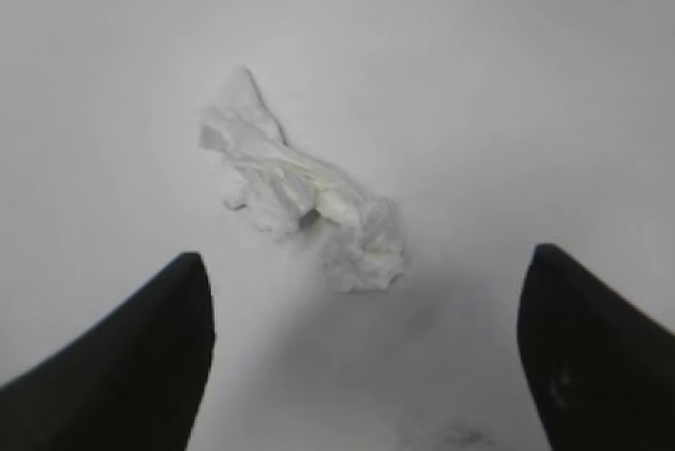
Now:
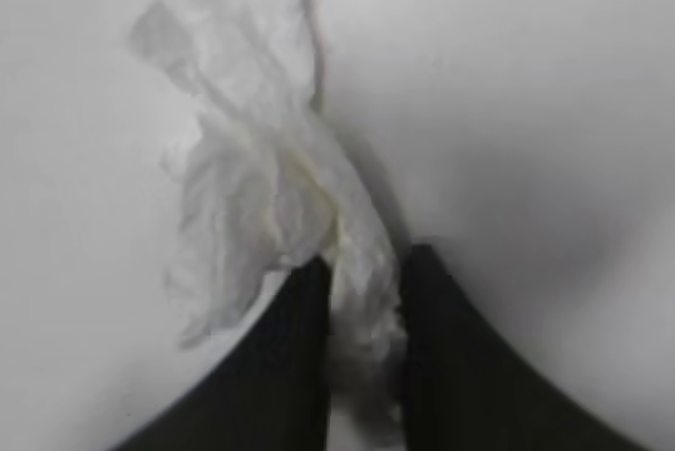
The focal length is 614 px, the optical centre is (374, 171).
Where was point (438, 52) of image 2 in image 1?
[354, 84]
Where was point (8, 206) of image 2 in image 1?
[123, 189]
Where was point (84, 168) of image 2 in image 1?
[167, 163]
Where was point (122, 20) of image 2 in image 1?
[187, 81]
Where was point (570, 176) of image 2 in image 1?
[430, 143]
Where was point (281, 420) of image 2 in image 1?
on the gripper
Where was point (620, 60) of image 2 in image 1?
[447, 81]
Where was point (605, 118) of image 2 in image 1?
[444, 111]
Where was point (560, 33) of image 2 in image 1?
[415, 70]
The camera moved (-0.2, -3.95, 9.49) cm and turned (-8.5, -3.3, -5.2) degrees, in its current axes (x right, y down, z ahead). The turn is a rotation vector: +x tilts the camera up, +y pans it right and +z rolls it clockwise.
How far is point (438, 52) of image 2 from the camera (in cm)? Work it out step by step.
Same point in image 1: (354, 84)
Lens distortion: small
Corrected for the turn = (354, 84) rotated by (8.5, 3.3, 5.2) degrees = (402, -11)
Disparity in y = -11 - 52 = -63 px
Pixels from centre = -11 - 171 = -182 px
Depth = (focal length * move down - pixels from centre * move ahead) / disparity = (614 * (-3.95) - (-182) * 9.49) / (-63) = (-2425.3 - (-1727.18)) / (-63) = -698.12 / (-63) = 11.1 cm
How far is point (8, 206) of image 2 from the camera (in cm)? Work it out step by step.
Same point in image 1: (123, 189)
Lens distortion: small
Corrected for the turn = (123, 189) rotated by (8.5, 3.3, 5.2) degrees = (165, 77)
Disparity in x = 165 - 8 = 157 px
Pixels from centre = 165 - 374 = -209 px
Depth = (focal length * move right - pixels from centre * move ahead) / disparity = (614 * (-0.2) - (-209) * 9.49) / 157 = (-122.8 - (-1983.41)) / 157 = 1860.61 / 157 = 11.9 cm
